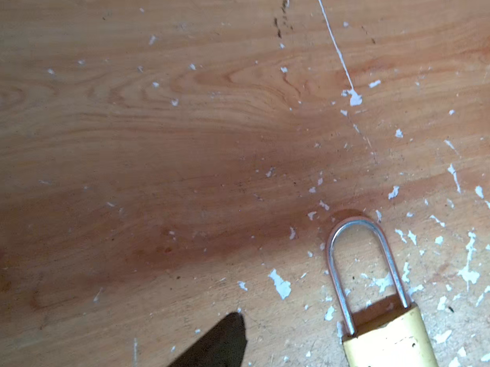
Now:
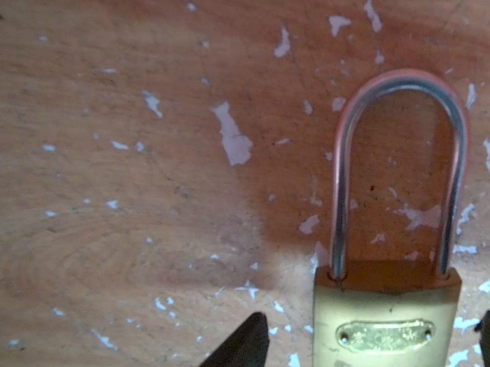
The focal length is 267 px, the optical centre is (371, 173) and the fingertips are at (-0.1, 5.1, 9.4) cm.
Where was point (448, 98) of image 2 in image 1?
[366, 221]
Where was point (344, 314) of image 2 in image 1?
[364, 353]
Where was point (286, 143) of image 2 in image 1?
[305, 275]
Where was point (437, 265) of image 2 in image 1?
[403, 304]
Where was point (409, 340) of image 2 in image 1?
[406, 354]
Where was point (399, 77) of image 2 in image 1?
[344, 222]
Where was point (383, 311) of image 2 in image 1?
[383, 341]
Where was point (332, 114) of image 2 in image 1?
[321, 252]
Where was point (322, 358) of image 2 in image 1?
out of view
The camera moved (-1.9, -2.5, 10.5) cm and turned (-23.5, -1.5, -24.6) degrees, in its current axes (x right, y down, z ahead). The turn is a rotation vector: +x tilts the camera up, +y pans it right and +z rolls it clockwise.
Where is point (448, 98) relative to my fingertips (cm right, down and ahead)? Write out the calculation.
In image 1: (366, 221)
Lens distortion: small
Without the rotation = (366, 221) rotated by (23.5, 1.5, 24.6) degrees = (377, 108)
Parallax in x = 377 - 448 = -71 px
Pixels from centre = 377 - 371 = 6 px
Depth = (focal length * move right - pixels from centre * move ahead) / parallax = (267 * (-1.9) - 6 * 10.5) / (-71) = (-507.3 - 63) / (-71) = -570.3 / (-71) = 8.0 cm
Right of the camera ~ 2.3 cm
Down from the camera ~ -2.1 cm
Offset = (right, down, depth) - fingertips = (2.3, -2.1, 8.0) - (-0.1, 5.1, 9.4) = (2.4, -7.2, -1.4) cm
Between the fingers? no
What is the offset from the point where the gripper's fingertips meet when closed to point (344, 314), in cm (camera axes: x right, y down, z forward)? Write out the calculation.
In image 1: (364, 353)
Lens distortion: small
Without the rotation = (364, 353) rotated by (23.5, 1.5, 24.6) degrees = (330, 211)
Parallax in y = 211 - 314 = -103 px
Pixels from centre = 211 - 173 = 38 px
Depth = (focal length * move down - pixels from centre * move ahead) / parallax = (267 * (-2.5) - 38 * 10.5) / (-103) = (-667.5 - 399) / (-103) = -1066.5 / (-103) = 10.4 cm
Right of the camera ~ -1.1 cm
Down from the camera ~ 5.1 cm
Offset = (right, down, depth) - fingertips = (-1.1, 5.1, 10.4) - (-0.1, 5.1, 9.4) = (-1.0, 0.0, 1.0) cm
Between the fingers? maybe
